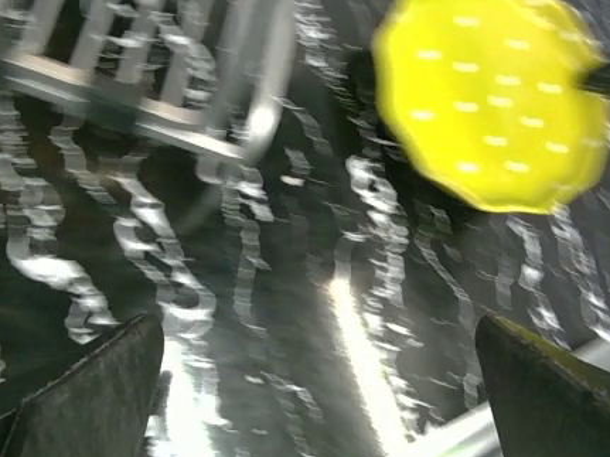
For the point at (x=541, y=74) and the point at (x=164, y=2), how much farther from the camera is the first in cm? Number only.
6.8
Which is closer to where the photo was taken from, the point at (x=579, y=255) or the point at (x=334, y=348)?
point at (x=334, y=348)
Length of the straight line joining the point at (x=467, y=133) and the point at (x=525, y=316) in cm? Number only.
15.5
